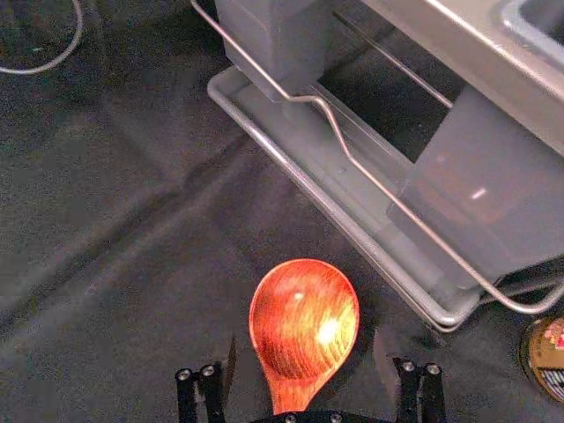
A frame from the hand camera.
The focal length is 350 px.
(1) Does the spot at pixel (389, 118) or the spot at pixel (300, 362) sit farther from the camera?
Solution: The spot at pixel (389, 118), it's more distant.
(2) Compared to the spot at pixel (534, 323), how much farther from the lens is the spot at pixel (188, 15), in cm?
Solution: I'd say 10.7 cm.
(3) How far is the spot at pixel (279, 361) from me, looking through this camera, in cm?
Solution: Close to 19.8 cm.
